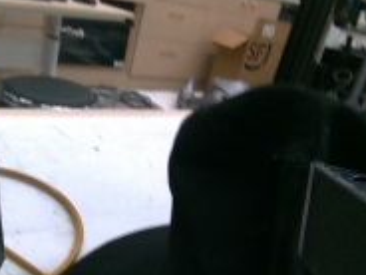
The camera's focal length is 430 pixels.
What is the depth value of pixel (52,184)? about 14.1 in
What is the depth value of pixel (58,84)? about 57.8 in
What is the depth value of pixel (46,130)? about 18.5 in
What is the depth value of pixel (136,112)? about 23.5 in
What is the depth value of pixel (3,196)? about 12.3 in
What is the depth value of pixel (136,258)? about 10.9 in
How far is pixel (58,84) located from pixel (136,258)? about 50.6 in
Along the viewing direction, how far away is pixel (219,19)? about 133.1 in
